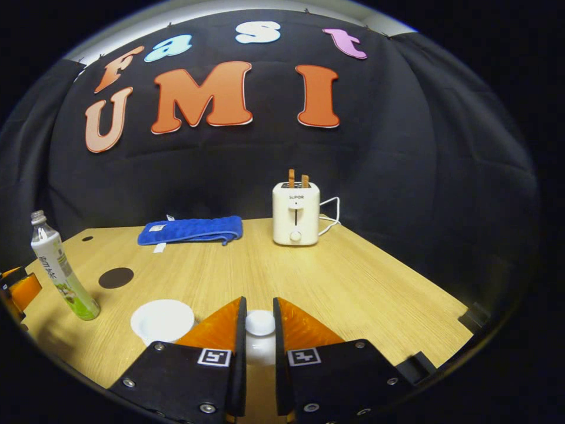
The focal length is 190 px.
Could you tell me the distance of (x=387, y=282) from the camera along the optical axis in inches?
12.64

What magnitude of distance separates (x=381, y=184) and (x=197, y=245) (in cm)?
79.8

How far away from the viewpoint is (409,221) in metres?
0.73

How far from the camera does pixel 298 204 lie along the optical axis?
480 mm

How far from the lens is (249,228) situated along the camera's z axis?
68.3 centimetres

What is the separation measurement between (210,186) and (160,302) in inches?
22.37

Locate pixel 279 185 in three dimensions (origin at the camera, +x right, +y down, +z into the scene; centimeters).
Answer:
(-0.8, -10.4, 64.0)

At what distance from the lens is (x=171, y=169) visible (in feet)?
2.01

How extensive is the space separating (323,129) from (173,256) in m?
0.75

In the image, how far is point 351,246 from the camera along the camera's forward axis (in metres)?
0.52

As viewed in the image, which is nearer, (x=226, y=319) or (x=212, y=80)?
(x=226, y=319)

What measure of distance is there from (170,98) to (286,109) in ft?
1.51

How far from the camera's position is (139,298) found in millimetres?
240

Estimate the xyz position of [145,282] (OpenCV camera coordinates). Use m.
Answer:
(-0.287, 0.172, 0.299)

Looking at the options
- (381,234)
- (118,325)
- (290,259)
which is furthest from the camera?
(381,234)

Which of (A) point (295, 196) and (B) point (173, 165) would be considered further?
(B) point (173, 165)

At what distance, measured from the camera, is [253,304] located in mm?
279

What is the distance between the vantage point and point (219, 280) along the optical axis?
0.35m

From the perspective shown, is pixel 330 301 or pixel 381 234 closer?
pixel 330 301

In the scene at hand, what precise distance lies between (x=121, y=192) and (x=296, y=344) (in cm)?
85.1

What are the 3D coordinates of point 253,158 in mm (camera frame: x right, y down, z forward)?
(-103, -228, 678)

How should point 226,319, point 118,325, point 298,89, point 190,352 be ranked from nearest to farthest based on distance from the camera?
point 190,352
point 226,319
point 118,325
point 298,89

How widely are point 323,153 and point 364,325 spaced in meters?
0.70
